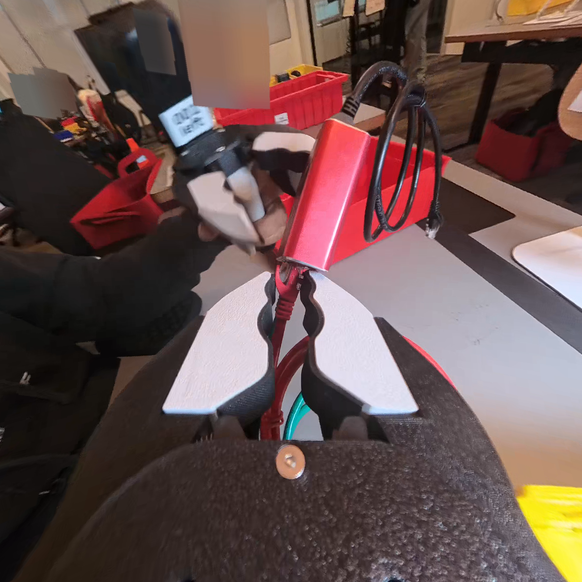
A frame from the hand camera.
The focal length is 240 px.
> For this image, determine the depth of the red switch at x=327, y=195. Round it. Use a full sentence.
The distance between the lens and the red switch at x=327, y=195 is 0.11 m.
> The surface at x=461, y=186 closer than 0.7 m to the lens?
Yes
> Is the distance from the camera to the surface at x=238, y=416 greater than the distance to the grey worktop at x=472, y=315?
No
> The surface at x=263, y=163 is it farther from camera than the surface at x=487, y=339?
No
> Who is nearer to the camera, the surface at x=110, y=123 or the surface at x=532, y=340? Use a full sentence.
Of the surface at x=110, y=123 and the surface at x=532, y=340, the shallower in depth is the surface at x=532, y=340.
